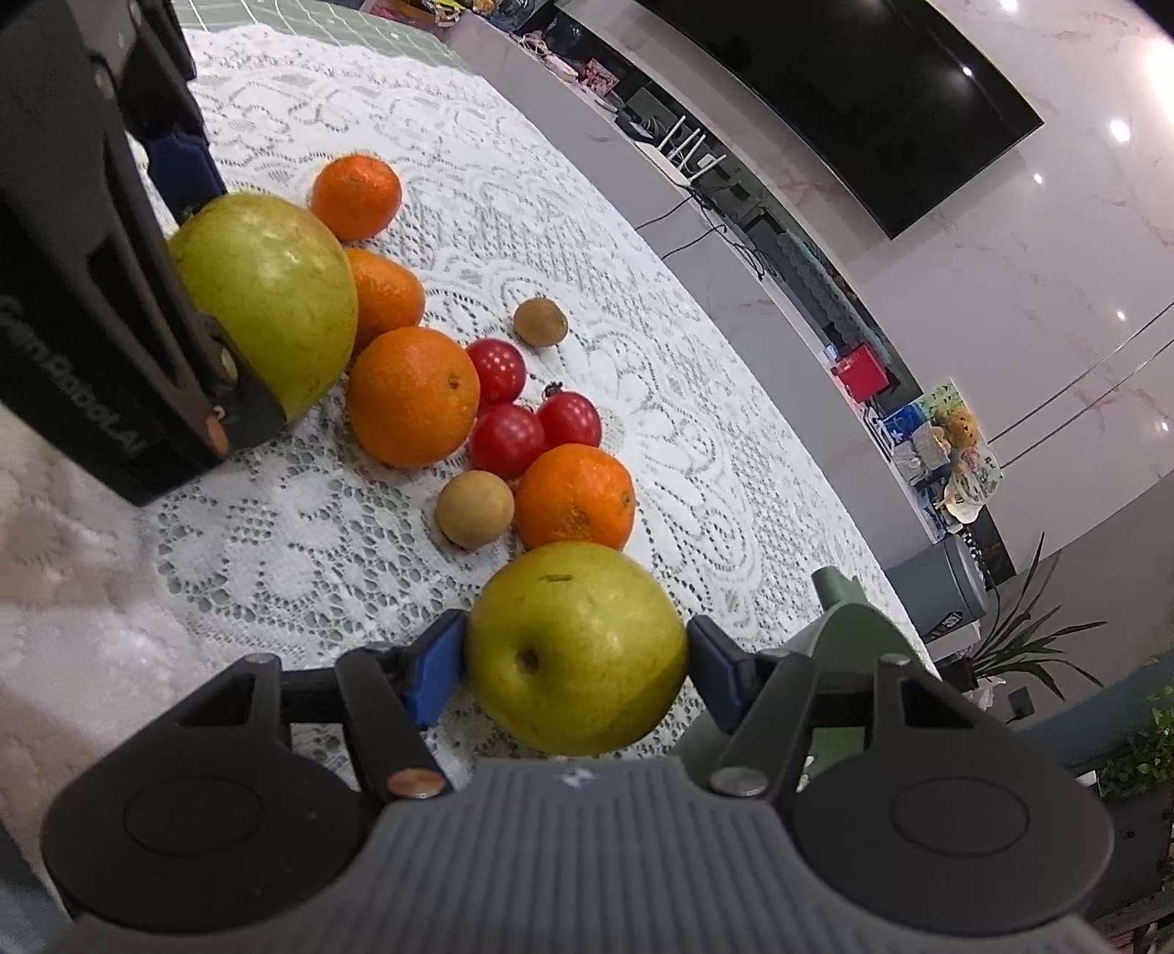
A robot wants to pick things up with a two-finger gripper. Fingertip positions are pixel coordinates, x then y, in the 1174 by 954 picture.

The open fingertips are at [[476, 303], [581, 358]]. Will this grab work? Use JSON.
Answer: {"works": true}

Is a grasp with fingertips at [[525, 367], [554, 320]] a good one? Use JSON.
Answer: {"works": true}

